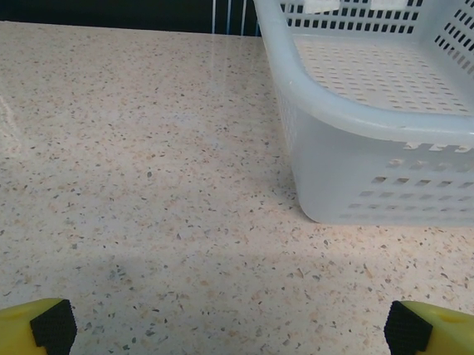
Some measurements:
[request] Lateral offset, tool tip to the white basket @ <383, 80>?
(A) 153 millimeters to the right (B) 153 millimeters to the left
[reply] (A)
[request] Is the white basket @ <383, 80> still farther away than 700 millimeters along the line the tool tip is pointing?
(A) No (B) Yes
[reply] (A)
[request] The white basket @ <383, 80>: how far above or below the gripper axis, as the wrist camera sees it?
(A) 32 millimeters down (B) 32 millimeters up
[reply] (B)
